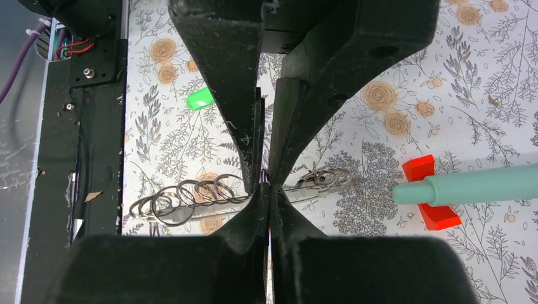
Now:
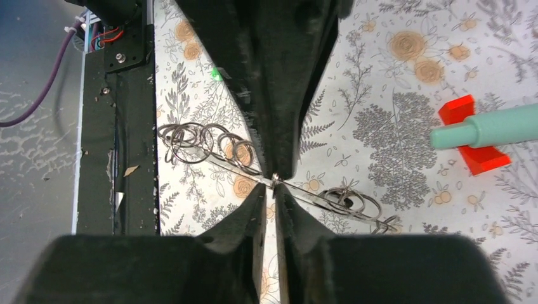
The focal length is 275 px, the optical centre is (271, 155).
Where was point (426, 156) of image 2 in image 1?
[388, 207]
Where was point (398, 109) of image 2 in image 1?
[366, 158]
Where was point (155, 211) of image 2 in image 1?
hidden
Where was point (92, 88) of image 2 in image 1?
[55, 102]
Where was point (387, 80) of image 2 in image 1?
[358, 128]
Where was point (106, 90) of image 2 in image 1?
[70, 106]
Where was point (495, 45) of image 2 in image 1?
[457, 106]
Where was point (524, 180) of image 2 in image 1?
[471, 238]
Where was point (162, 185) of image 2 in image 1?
[125, 215]
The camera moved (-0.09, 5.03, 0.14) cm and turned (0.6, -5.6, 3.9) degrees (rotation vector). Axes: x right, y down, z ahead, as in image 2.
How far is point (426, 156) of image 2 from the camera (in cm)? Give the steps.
Match in image 1: (388, 207)
Lens distortion: small
Corrected for the turn = (388, 207) rotated by (-0.6, 5.6, -3.9) degrees = (425, 203)
Shift in y = 203 - 156 = 47 px
Pixels from centre = 203 - 155 = 48 px
Depth = (focal length × move down - pixels from centre × move ahead) / shift = (275 × 5.03 - 48 × 0.14) / 47 = (1383.25 - 6.72) / 47 = 1376.53 / 47 = 29.3 cm
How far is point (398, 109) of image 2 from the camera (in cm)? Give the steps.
Match in image 1: (366, 158)
Lens distortion: small
Corrected for the turn = (366, 158) rotated by (-0.6, 5.6, -3.9) degrees = (397, 153)
Shift in y = 153 - 109 = 44 px
Pixels from centre = 153 - 155 = -2 px
Depth = (focal length × move down - pixels from centre × move ahead) / shift = (275 × 5.03 - (-2) × 0.14) / 44 = (1383.25 - (-0.28)) / 44 = 1383.53 / 44 = 31.4 cm
